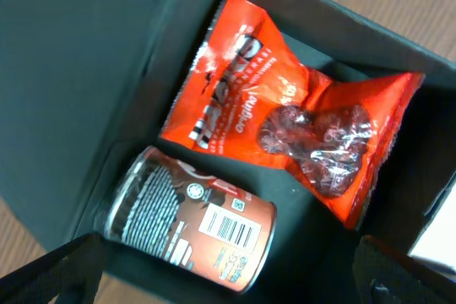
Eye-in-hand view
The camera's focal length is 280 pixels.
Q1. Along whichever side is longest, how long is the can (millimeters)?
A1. Approximately 103 mm.

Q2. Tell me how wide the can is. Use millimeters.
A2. Approximately 61 mm.

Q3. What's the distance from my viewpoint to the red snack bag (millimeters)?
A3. Approximately 187 mm.

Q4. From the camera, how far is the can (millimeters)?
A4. Approximately 171 mm.

